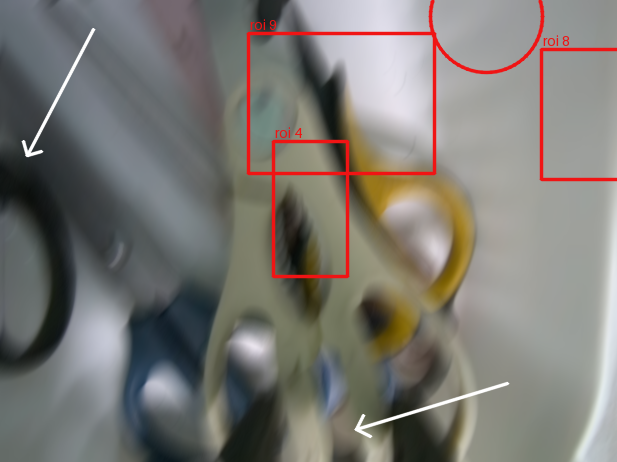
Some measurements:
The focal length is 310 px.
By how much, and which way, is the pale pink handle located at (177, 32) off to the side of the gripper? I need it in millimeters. left: 45 mm
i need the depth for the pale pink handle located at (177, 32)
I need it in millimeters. 90 mm
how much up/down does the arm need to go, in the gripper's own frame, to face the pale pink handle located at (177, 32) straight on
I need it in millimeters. up: 94 mm
